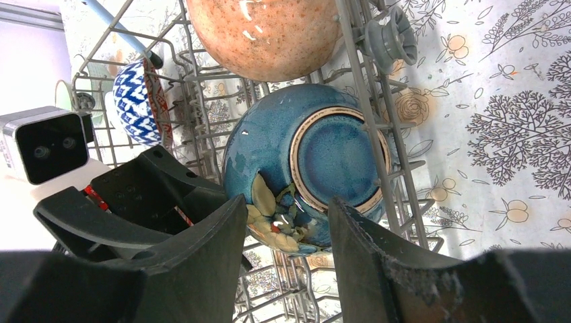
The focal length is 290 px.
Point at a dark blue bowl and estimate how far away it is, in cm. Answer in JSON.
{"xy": [300, 161], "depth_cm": 16.2}
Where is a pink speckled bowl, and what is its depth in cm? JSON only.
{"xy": [270, 38], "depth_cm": 18.5}
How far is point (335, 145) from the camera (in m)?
0.17
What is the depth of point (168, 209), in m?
0.23
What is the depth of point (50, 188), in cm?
21.0
